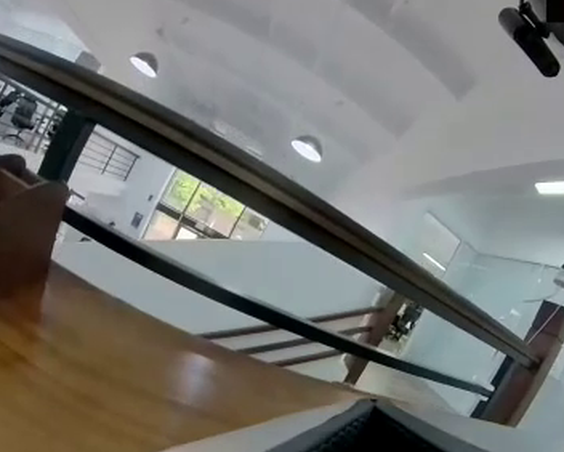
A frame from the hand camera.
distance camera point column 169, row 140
16.7 inches
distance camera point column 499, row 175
52.3 inches
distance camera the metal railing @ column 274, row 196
16.8 inches
